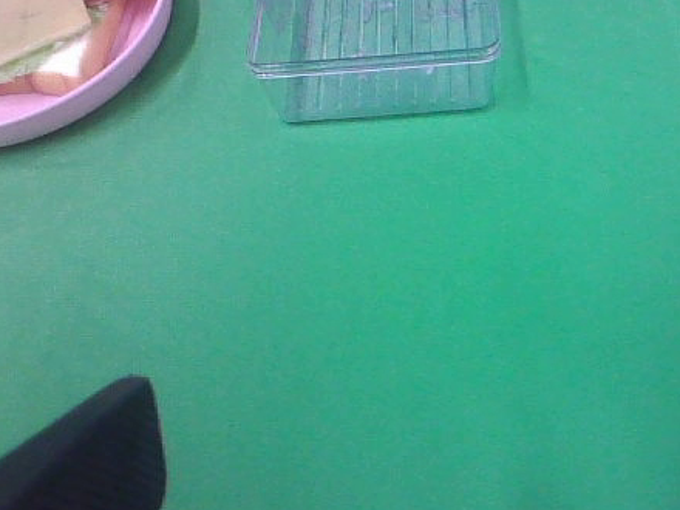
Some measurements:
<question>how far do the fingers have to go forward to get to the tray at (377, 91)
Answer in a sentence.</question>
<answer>In the pointing direction, the distance still to close between the jaws and the tray at (377, 91) is 31.8cm.</answer>
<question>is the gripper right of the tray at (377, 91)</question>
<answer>Yes</answer>
